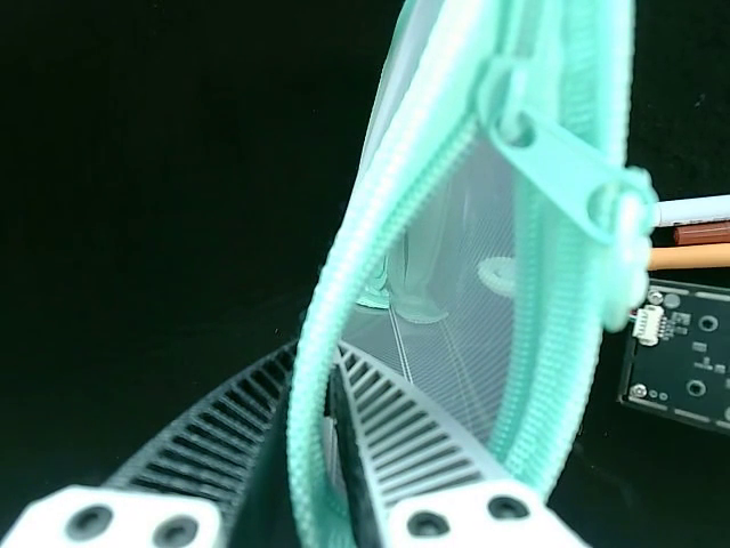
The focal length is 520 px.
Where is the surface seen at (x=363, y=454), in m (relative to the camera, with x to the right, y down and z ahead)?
(0.002, 0.032, 0.090)

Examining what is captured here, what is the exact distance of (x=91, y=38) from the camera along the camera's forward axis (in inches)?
11.53

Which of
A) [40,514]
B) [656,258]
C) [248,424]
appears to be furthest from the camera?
[656,258]

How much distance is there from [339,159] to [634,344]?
16.8 centimetres

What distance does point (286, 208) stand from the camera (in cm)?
27.7

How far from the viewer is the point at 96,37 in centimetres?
29.3

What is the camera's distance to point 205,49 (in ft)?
0.924

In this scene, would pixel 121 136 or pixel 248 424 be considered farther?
pixel 121 136

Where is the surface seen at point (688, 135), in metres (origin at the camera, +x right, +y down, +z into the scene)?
(0.153, -0.061, 0.237)

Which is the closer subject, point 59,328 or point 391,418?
point 391,418

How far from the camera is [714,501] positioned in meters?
0.240

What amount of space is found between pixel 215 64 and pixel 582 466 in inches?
10.94

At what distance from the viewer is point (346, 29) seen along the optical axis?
266 mm

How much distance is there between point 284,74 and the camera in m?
0.274

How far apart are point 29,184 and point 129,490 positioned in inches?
11.26

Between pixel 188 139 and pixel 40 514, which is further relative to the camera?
pixel 188 139

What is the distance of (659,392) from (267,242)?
8.04 inches

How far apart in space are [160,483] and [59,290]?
264mm

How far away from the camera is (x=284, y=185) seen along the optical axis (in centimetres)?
27.7

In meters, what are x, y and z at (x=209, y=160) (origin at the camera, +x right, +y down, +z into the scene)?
(-0.079, -0.059, 0.284)

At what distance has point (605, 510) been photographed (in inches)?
9.83

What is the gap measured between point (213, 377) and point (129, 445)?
2.65 inches

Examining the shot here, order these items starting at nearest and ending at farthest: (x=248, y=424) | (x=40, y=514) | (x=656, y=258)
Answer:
1. (x=40, y=514)
2. (x=248, y=424)
3. (x=656, y=258)
